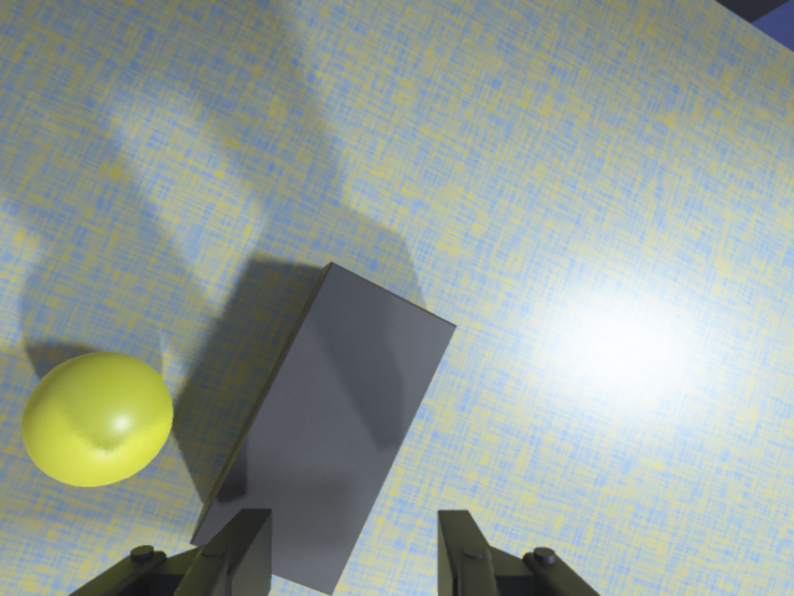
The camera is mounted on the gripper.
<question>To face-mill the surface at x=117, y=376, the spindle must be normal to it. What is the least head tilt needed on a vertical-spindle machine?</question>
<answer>Approx. 53 degrees.</answer>
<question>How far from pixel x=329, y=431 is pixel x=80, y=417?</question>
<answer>Approx. 6.9 centimetres.</answer>
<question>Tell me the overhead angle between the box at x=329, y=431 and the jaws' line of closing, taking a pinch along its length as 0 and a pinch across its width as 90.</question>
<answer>Approx. 64 degrees.</answer>
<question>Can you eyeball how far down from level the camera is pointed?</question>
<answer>Approx. 77 degrees.</answer>
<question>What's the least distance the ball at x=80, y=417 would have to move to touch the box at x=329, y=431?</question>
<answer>Approx. 2.0 centimetres.</answer>
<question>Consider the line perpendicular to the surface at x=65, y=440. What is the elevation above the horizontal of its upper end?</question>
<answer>Approx. 80 degrees.</answer>
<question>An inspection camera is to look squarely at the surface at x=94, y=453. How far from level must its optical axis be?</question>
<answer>Approx. 68 degrees.</answer>
